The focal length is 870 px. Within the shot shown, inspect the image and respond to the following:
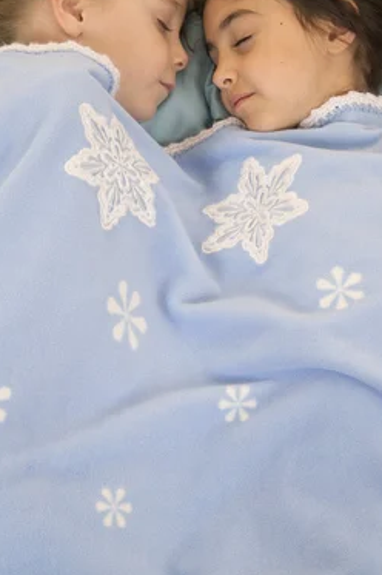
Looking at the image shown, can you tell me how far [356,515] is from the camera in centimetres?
91

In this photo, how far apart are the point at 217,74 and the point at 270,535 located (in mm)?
700

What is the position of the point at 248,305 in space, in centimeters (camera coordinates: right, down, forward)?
(7, 2, 103)

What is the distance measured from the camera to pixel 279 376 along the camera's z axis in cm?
99

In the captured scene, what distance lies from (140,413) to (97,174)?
0.29 metres

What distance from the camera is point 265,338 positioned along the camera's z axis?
1002 millimetres

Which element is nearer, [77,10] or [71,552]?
[71,552]

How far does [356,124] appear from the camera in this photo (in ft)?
4.05

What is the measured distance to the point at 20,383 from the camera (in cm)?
92

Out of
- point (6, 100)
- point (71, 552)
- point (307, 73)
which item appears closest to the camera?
point (71, 552)

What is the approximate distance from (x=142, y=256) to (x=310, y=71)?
17.0 inches

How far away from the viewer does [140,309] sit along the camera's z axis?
1.02 meters

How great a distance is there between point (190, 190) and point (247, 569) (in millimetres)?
541

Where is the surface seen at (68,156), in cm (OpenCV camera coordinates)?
(-14, -16, 104)

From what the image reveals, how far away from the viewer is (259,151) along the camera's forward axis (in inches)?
48.5

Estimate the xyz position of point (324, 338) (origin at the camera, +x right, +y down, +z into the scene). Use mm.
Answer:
(149, 57, 977)

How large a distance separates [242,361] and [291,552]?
22cm

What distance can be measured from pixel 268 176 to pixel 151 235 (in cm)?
21

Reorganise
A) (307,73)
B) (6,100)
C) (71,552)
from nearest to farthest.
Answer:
(71,552), (6,100), (307,73)

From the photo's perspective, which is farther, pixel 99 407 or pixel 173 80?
pixel 173 80

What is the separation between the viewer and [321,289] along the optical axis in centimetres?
104

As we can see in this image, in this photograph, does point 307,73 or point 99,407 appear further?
point 307,73

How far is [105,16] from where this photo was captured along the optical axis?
1277mm
